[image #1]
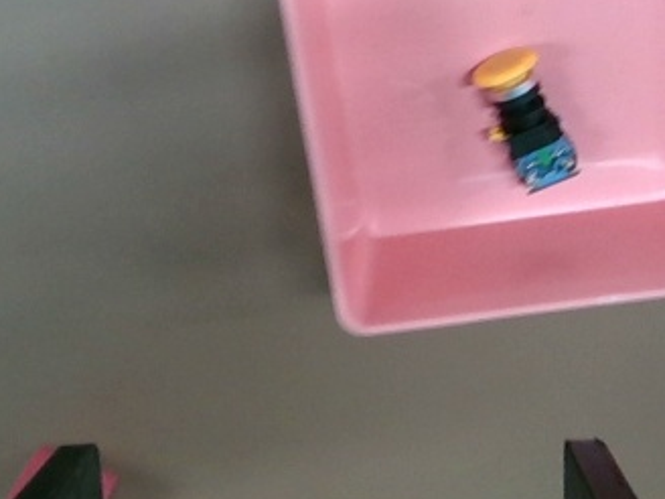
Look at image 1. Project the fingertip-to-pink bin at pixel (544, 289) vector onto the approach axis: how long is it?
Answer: 25.9 cm
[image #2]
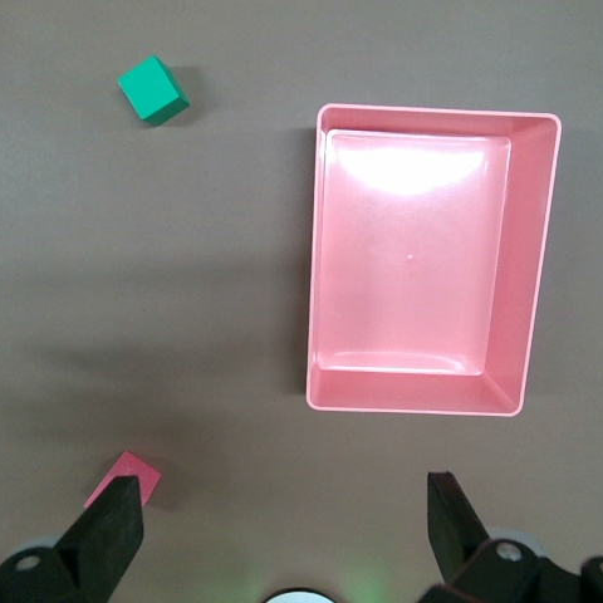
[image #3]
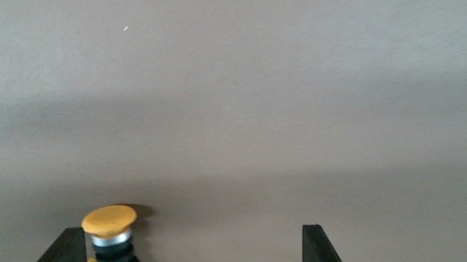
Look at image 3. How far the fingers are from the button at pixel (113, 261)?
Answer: 13.4 cm
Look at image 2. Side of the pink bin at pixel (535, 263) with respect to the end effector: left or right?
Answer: Right
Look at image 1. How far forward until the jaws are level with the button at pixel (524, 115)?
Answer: 29.2 cm
